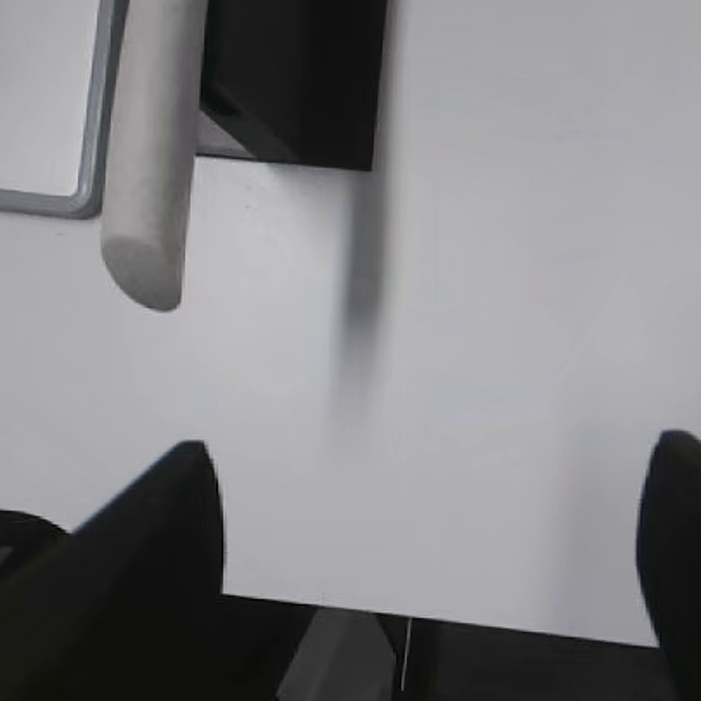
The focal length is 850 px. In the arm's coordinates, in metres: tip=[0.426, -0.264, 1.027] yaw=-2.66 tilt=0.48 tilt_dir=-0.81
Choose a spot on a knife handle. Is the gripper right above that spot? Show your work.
Knife handle: pixel (154, 134)
Spot straight below the gripper: (505, 402)
Gap right in the image ≈ -0.085 m
Gap up in the image ≈ 0.079 m
Image right, in the arm's axes = (cos(yaw), sin(yaw)) = (cos(-2.66), sin(-2.66)) = (-0.886, -0.463)
Image up, in the arm's axes = (-sin(yaw), cos(yaw)) = (0.463, -0.886)
Move = gap right × image right + gap up × image up = -0.085 × (-0.886, -0.463) + 0.079 × (0.463, -0.886) = (0.112, -0.031) m
New position = tip + move = (0.426, -0.264) + (0.112, -0.031) = (0.538, -0.295) m
Length of the move = √(0.112² + (-0.031)²) = 0.116 m
Lined up (within 0.02 m)? 0.116 ≥ 0.02, so no
